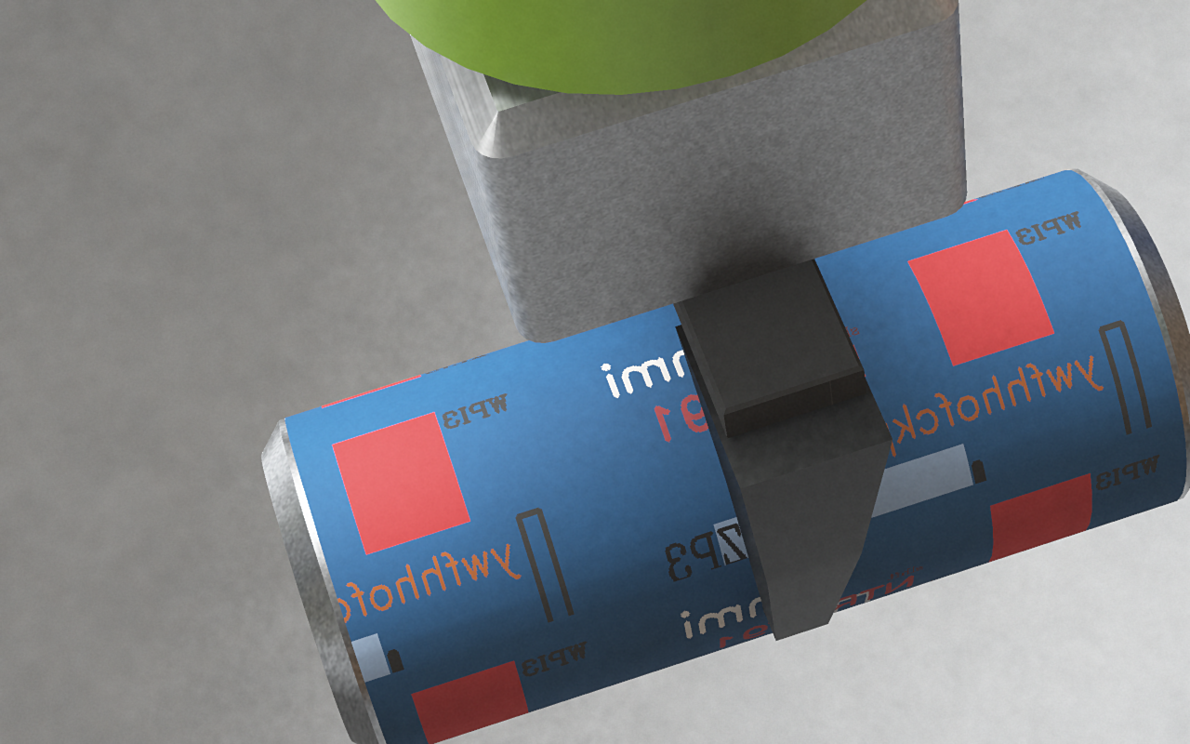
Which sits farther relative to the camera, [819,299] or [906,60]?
[819,299]

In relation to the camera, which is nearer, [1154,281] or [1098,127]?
[1154,281]

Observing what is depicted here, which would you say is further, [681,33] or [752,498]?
[752,498]

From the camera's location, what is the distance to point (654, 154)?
36.1 cm

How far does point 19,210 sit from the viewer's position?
1.851 metres

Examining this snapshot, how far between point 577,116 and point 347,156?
1.527m

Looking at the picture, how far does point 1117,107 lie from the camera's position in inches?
74.08

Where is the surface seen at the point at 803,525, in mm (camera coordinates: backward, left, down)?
(-398, -27, 20)

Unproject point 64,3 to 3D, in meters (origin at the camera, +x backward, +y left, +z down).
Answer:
(-1.948, 0.331, -0.230)

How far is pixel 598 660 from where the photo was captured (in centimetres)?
45.3

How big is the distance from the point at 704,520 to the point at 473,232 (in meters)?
1.397

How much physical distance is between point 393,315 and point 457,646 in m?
1.362

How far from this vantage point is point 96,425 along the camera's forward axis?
1.760 metres

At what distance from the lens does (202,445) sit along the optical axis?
1750mm

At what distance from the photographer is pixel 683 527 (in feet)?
1.459

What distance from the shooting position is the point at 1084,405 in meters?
0.449

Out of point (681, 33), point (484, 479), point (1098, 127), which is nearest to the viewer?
point (681, 33)

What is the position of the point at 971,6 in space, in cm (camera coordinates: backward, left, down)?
(-193.2, -23.3, -22.6)

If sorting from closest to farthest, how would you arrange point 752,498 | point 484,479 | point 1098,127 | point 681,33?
point 681,33 → point 752,498 → point 484,479 → point 1098,127

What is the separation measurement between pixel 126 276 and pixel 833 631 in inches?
18.49

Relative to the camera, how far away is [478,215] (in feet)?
1.278

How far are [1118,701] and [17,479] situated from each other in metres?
0.616

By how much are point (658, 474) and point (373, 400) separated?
45 mm
